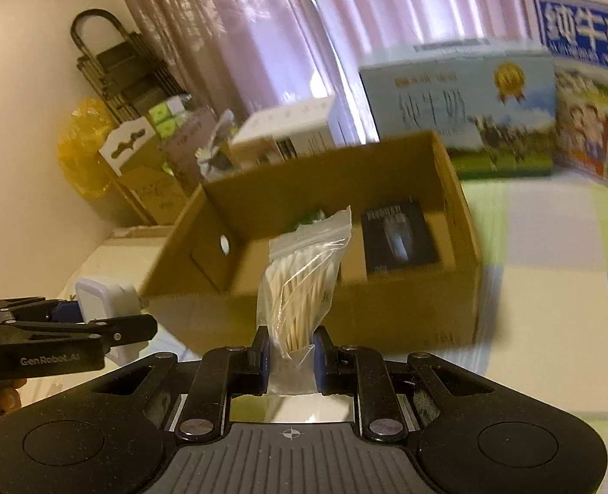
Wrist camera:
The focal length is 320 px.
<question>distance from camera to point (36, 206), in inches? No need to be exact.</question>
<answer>Approximately 46 in.</answer>
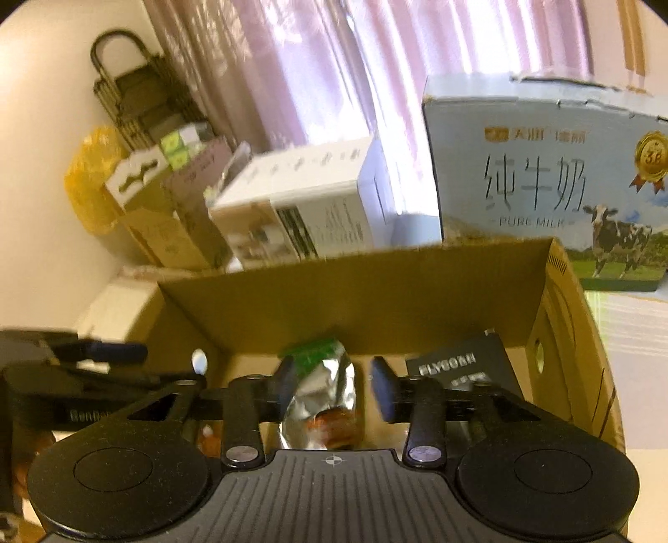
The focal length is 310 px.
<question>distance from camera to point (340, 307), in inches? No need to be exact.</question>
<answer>Approximately 10 in.</answer>
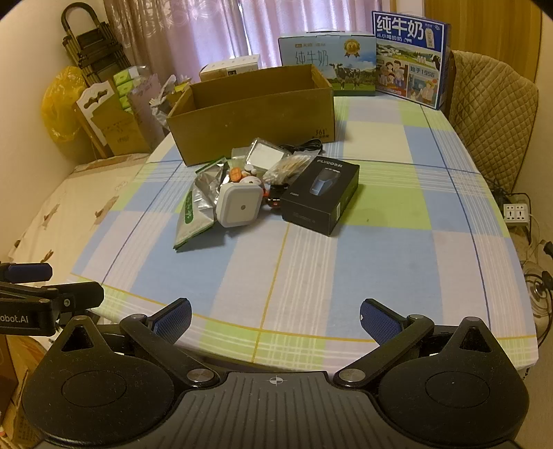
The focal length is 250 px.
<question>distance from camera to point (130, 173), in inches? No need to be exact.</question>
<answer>Approximately 44 in.</answer>
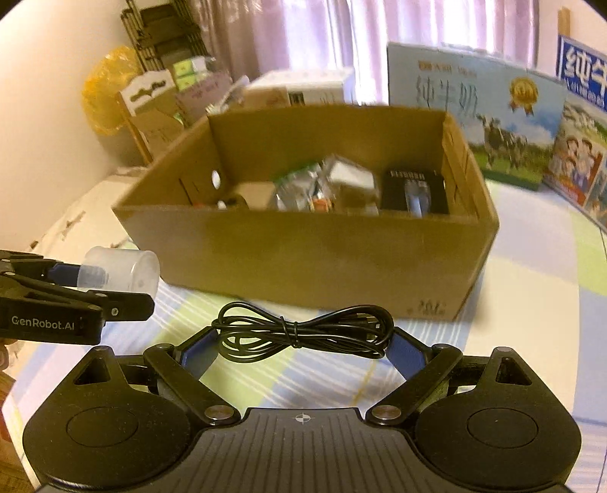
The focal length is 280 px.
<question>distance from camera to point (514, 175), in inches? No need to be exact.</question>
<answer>Approximately 14 in.</answer>
